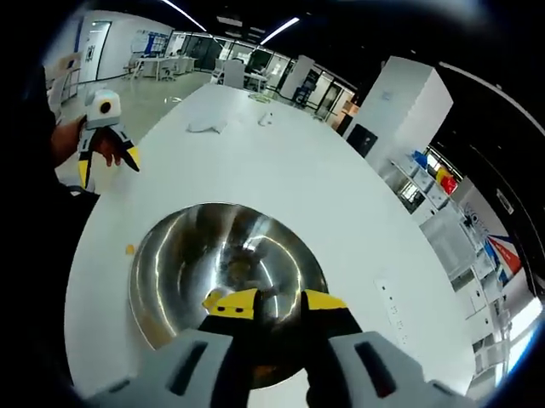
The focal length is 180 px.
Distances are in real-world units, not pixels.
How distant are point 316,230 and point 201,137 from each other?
16.67 inches

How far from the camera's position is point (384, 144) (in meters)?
2.33

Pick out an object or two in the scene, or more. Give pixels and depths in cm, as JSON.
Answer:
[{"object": "bowl", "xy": [182, 255], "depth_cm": 16.5}]

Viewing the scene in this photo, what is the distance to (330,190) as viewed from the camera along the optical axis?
55.6 cm

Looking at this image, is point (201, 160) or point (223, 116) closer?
point (201, 160)

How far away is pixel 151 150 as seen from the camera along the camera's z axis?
34.6 cm

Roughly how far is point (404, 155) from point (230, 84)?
2556 millimetres

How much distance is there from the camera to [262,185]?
1.400 ft

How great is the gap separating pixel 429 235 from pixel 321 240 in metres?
1.04

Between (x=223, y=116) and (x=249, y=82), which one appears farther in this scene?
(x=249, y=82)

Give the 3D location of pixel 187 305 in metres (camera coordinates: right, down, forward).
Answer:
(-0.095, 0.102, 0.142)

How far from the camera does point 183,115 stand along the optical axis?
55.3 cm

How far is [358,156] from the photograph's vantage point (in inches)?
44.44

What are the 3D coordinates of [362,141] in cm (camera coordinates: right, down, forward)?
(124.3, -97.5, 244.7)

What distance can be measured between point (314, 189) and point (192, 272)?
416 mm

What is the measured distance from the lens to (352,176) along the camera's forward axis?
75.9cm

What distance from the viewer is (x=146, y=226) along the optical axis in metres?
0.22
